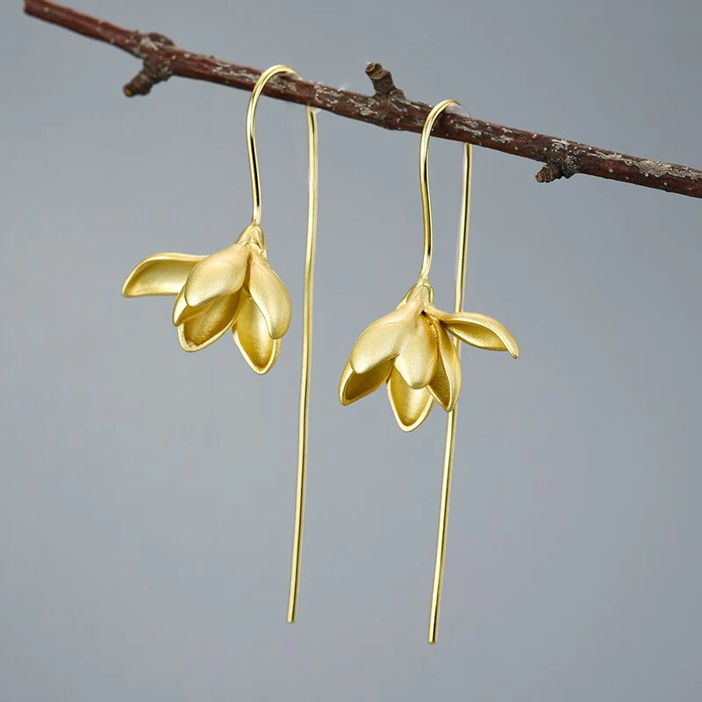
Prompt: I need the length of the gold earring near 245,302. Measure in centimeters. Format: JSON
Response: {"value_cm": 5.2}

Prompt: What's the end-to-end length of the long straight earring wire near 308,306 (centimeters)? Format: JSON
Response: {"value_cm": 5.5}

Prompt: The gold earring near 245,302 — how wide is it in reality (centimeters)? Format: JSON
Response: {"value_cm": 1.8}

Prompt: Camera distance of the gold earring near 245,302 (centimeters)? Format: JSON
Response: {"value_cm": 16.5}

